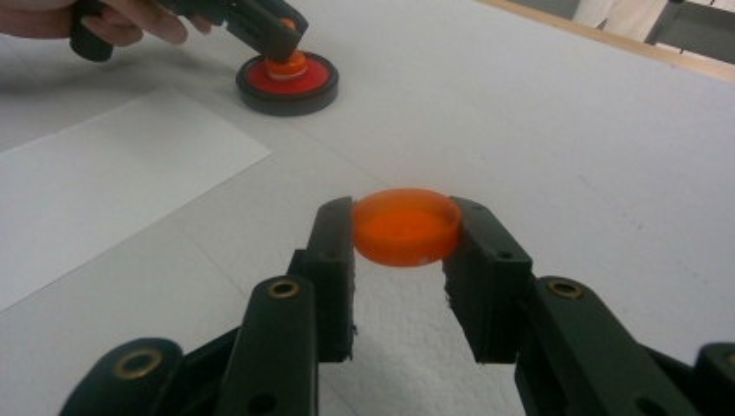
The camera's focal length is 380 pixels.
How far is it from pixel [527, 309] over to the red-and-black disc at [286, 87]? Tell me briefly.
Just about 21.6 cm.

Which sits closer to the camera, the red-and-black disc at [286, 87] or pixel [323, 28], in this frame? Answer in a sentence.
I'd say the red-and-black disc at [286, 87].

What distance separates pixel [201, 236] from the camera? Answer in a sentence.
It's about 17.4 cm away.

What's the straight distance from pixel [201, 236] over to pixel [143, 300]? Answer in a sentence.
I'd say 3.6 cm.

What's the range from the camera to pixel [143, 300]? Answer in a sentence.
I'd estimate 15.0 cm.

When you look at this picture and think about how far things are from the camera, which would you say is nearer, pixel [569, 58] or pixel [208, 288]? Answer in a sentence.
Pixel [208, 288] is closer to the camera.

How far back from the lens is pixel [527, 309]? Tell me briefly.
7.0 cm or so.

